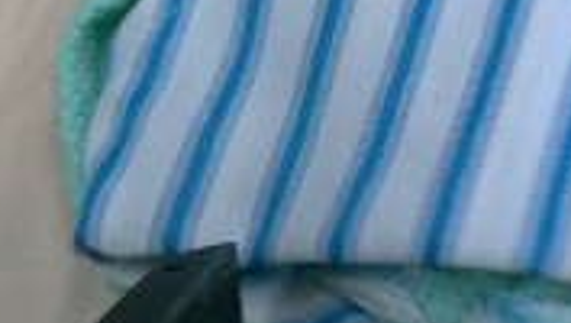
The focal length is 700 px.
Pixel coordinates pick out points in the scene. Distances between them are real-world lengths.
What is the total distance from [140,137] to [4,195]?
0.034m

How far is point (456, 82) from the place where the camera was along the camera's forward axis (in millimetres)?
104

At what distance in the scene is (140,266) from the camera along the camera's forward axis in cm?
10.4

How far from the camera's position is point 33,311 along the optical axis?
133 mm

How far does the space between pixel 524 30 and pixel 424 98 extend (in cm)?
1.8

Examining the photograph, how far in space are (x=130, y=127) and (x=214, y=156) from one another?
0.017 meters

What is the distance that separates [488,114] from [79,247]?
64mm

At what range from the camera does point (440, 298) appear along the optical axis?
10.3 centimetres

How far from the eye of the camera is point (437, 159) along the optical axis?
4.02 inches

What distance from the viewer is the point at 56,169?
0.462 ft

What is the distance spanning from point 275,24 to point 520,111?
0.043 meters

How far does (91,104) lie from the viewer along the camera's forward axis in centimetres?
13.6

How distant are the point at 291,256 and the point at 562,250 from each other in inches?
1.59

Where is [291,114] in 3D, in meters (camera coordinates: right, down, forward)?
(0.001, -0.007, 0.114)

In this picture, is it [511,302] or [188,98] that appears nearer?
[511,302]

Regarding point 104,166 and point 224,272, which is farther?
point 104,166

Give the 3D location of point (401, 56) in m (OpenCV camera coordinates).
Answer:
(0.018, -0.016, 0.108)

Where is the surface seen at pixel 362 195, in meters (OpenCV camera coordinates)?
(0.012, 0.005, 0.105)

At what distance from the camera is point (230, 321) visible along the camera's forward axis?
0.291 feet

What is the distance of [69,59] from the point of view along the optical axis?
0.461 feet
